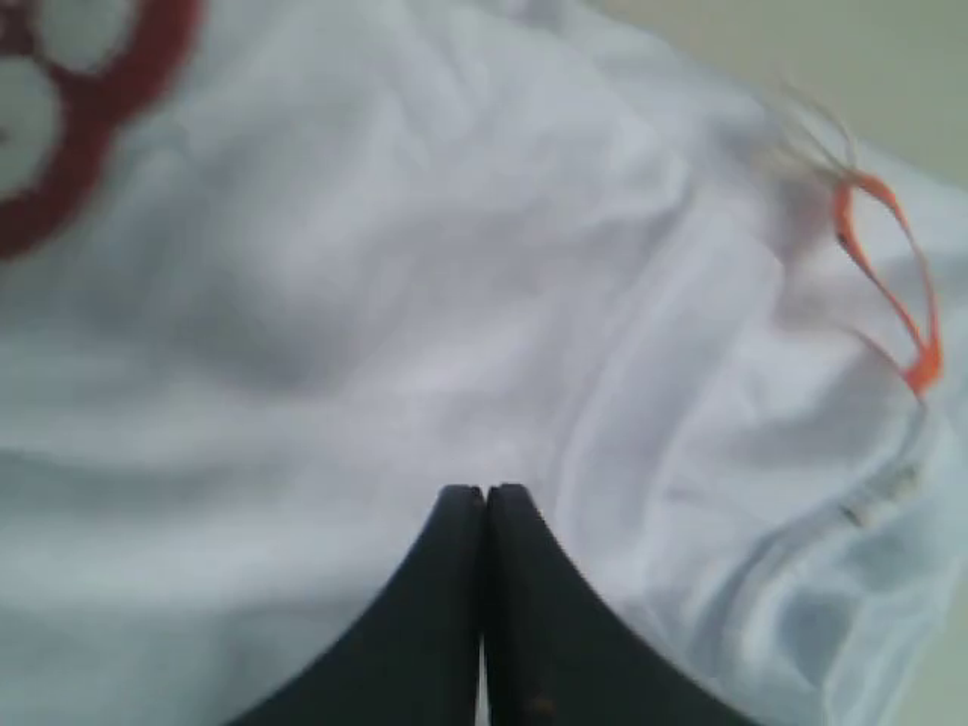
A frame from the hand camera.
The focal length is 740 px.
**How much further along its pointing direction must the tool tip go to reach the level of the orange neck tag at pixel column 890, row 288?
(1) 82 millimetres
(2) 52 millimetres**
(1) 82 millimetres

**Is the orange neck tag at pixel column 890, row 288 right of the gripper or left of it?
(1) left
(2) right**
(2) right

